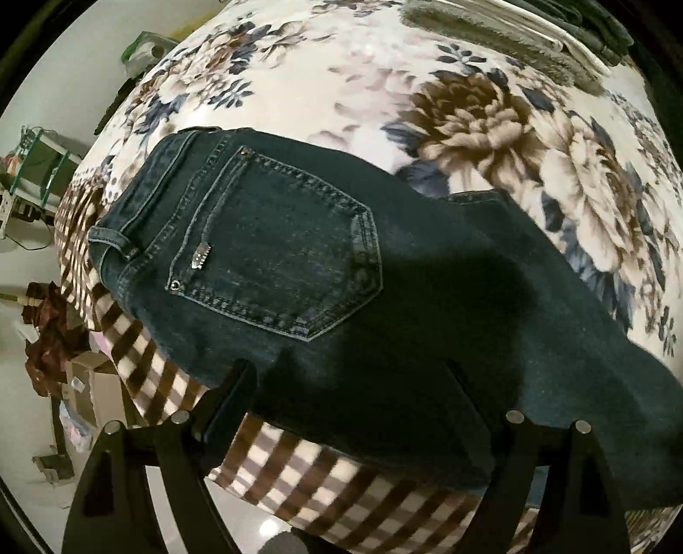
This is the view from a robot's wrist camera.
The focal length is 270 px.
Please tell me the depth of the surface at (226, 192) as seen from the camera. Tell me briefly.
154 mm.
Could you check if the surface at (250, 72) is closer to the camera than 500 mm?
yes
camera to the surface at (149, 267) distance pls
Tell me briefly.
Maybe 139 mm.
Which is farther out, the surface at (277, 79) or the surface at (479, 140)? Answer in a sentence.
It would be the surface at (277, 79).
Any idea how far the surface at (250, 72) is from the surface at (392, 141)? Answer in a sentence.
I'd say 221 mm.
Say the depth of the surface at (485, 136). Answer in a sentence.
It's roughly 179 mm from the lens.
